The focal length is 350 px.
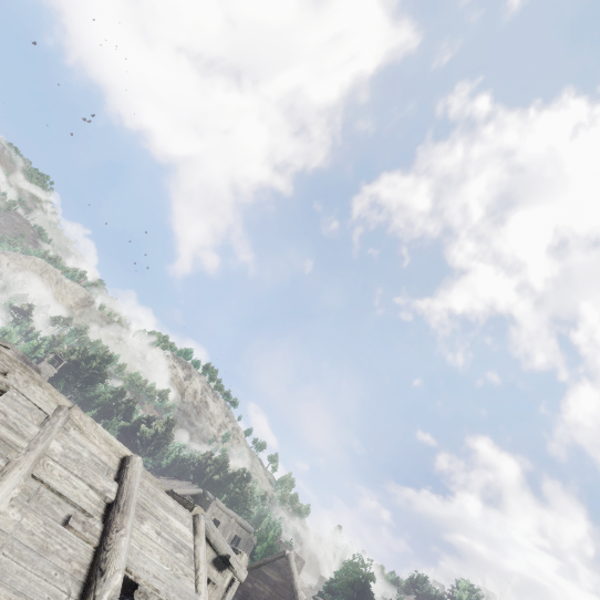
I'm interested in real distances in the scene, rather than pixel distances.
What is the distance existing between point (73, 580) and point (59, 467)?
2.16 meters

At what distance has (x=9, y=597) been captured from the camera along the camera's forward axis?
422cm

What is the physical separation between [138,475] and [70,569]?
2865 mm

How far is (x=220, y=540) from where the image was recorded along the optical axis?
31.8ft

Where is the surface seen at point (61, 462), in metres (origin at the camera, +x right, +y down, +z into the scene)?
(-4.76, 3.26, 6.69)

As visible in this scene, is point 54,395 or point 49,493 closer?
point 49,493

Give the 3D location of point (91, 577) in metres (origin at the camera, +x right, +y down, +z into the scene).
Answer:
(-3.31, 4.41, 5.27)

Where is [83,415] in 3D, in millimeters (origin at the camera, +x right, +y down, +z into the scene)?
(-5309, 2865, 8286)

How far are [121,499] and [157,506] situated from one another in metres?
1.58

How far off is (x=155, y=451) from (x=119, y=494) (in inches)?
2630

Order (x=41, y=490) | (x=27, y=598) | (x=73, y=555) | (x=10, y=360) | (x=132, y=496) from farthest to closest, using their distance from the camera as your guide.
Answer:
(x=10, y=360) > (x=132, y=496) > (x=41, y=490) > (x=73, y=555) > (x=27, y=598)

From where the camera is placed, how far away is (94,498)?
6702 millimetres

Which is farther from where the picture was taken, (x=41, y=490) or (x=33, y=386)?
(x=33, y=386)

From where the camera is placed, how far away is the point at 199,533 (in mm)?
8736

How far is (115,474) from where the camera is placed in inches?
312

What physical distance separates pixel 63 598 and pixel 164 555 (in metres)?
2.76

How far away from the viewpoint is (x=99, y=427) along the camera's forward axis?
8.42m

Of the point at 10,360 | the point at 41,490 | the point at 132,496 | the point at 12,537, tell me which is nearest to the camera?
the point at 12,537

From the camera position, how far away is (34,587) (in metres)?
4.56

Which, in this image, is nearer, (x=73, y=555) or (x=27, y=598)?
(x=27, y=598)

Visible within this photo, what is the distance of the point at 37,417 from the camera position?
720 cm

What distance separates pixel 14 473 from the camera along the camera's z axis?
558 centimetres

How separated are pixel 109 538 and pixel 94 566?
0.56 m
